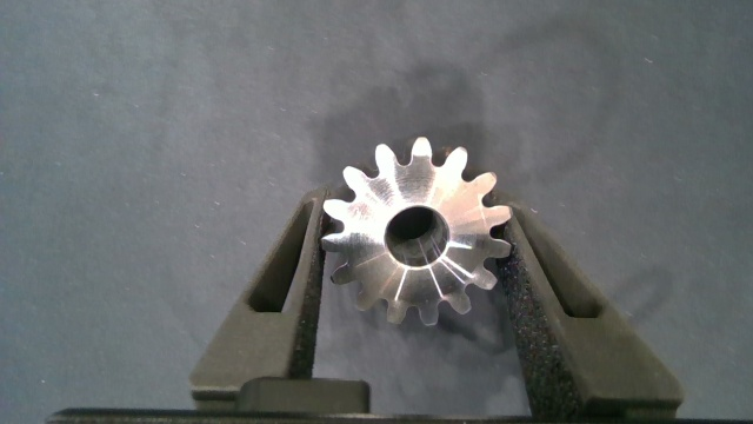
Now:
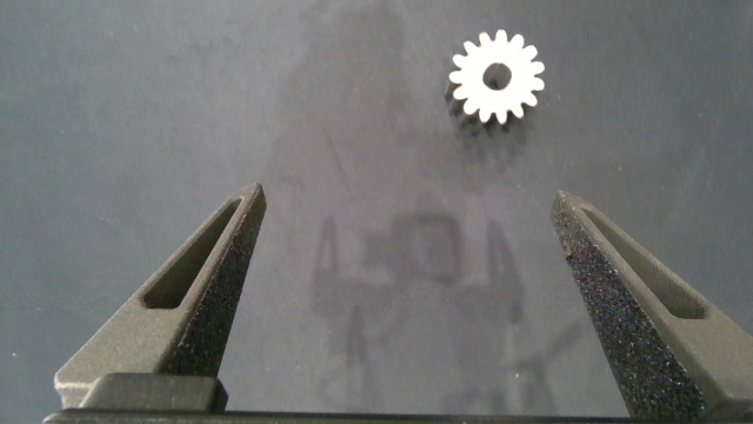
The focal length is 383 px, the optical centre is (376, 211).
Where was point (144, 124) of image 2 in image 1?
out of view
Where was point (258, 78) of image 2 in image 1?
[37, 223]
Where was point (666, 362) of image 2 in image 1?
on the gripper
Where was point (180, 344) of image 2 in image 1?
on the gripper
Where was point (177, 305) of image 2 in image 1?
on the gripper
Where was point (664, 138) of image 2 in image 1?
[691, 264]
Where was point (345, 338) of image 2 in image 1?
out of view
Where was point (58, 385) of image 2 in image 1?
on the gripper
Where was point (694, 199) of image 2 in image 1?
[730, 346]
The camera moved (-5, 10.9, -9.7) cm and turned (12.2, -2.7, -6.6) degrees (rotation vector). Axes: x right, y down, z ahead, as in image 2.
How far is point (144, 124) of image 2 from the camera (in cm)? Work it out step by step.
In image 1: out of view, so can't triangulate
Depth ≈ 25.4 cm
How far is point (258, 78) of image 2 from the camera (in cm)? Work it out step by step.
In image 1: (37, 223)
Lens distortion: small
Without the rotation = (37, 223) rotated by (-12.2, 2.7, 6.6) degrees = (58, 266)
Parallax in x = 58 − 258 = -200 px
Pixels from centre = 58 − 376 = -318 px
Depth = (focal length × move right − pixels from centre × move ahead) / parallax = (383 × (-5) − (-318) × (-9.7)) / (-200) = (-1915 − 3084.6) / (-200) = -4999.6 / (-200) = 25.0 cm
